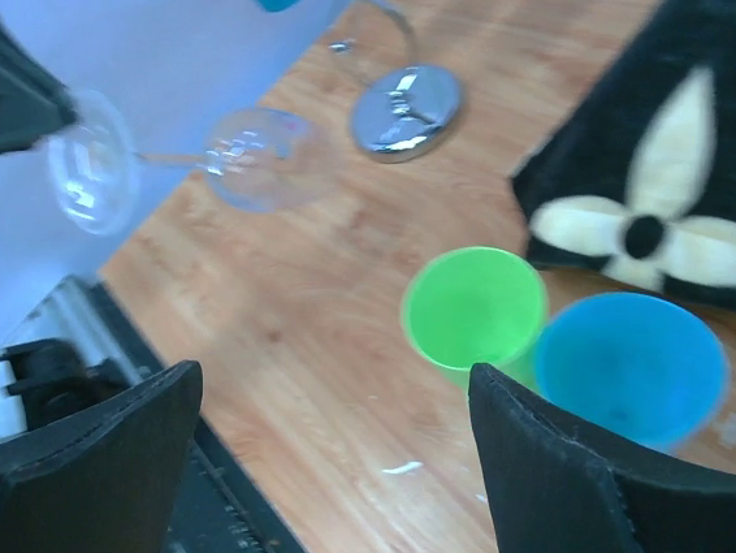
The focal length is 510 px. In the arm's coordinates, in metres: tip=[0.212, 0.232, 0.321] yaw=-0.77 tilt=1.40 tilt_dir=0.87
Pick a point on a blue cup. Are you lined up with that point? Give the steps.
Blue cup: at (626, 361)
Going straight down, the gripper lands at: (494, 516)
Gap right in the picture ≈ 0.107 m
Gap up in the picture ≈ 0.073 m
Picture right, in the arm's axes = (cos(yaw), sin(yaw)) = (cos(-0.77), sin(-0.77)) = (0.718, -0.696)
Picture up, in the arm's axes = (-sin(yaw), cos(yaw)) = (0.696, 0.718)
Move = gap right × picture right + gap up × picture up = 0.107 × (0.718, -0.696) + 0.073 × (0.696, 0.718) = (0.128, -0.022) m
Target = tip + move = (0.212, 0.232) + (0.128, -0.022) = (0.340, 0.210) m
Distance to move = √(0.128² + (-0.022)²) = 0.130 m
Lined up (within 0.02 m)? 0.130 ≥ 0.02, so no
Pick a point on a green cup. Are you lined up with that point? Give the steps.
Green cup: at (476, 302)
Going straight down, the gripper lands at: (494, 516)
Gap right in the picture ≈ 0.022 m (measured in the arm's xy plane; from this camera angle, the point appears left of the landing spot)
Gap up in the picture ≈ 0.127 m
Picture right, in the arm's axes = (cos(yaw), sin(yaw)) = (cos(-0.77), sin(-0.77)) = (0.718, -0.696)
Picture up, in the arm's axes = (-sin(yaw), cos(yaw)) = (0.696, 0.718)
Move = gap right × picture right + gap up × picture up = 0.022 × (0.718, -0.696) + 0.127 × (0.696, 0.718) = (0.104, 0.076) m
Target = tip + move = (0.212, 0.232) + (0.104, 0.076) = (0.316, 0.308) m
Distance to move = √(0.104² + 0.076²) = 0.129 m
Lined up (within 0.02 m)? 0.129 ≥ 0.02, so no
